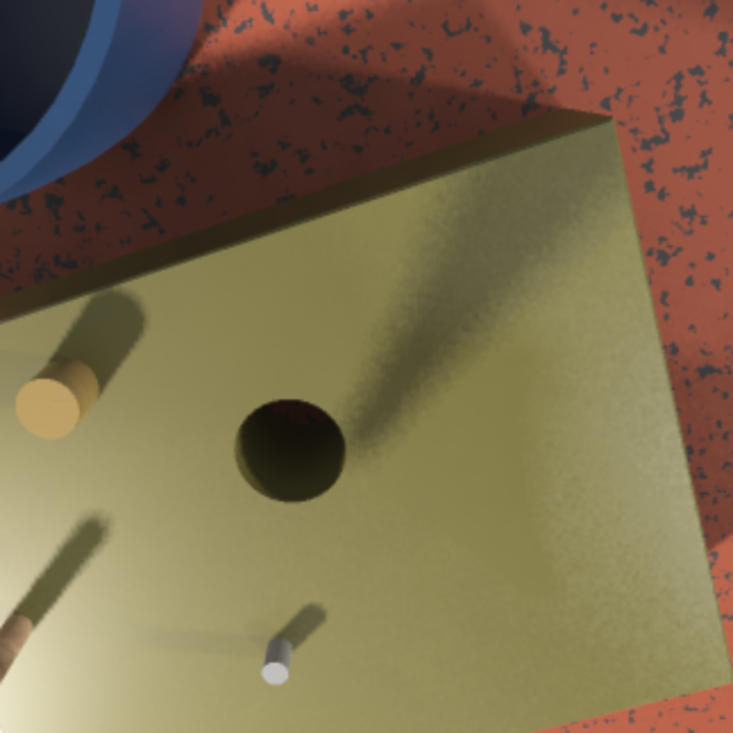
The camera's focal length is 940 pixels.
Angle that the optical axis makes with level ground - 73°
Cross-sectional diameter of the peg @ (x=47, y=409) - 1 cm
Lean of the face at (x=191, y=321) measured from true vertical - 90°
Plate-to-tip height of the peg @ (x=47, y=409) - 1 cm
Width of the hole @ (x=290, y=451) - 2 cm
